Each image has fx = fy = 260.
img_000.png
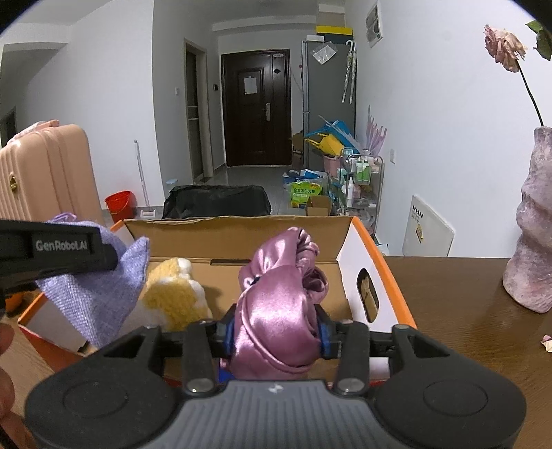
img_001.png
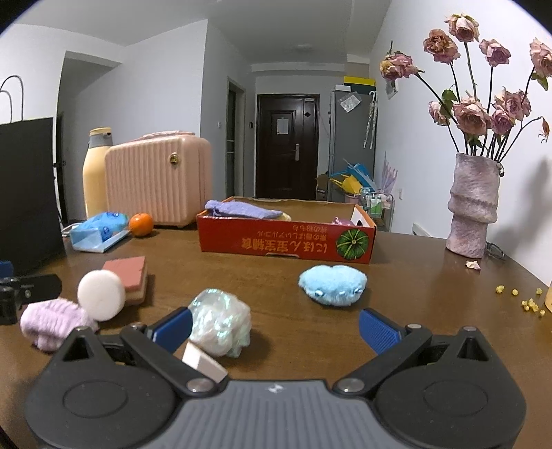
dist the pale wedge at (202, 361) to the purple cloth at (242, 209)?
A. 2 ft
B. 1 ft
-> B. 1 ft
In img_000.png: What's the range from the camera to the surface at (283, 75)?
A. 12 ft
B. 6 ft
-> A. 12 ft
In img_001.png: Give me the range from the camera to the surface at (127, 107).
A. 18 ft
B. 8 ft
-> B. 8 ft
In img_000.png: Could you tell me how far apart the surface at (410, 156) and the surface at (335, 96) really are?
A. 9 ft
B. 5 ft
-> B. 5 ft
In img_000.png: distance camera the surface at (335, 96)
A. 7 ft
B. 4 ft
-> A. 7 ft
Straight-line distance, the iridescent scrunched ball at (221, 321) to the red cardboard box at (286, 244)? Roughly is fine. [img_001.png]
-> 1 ft
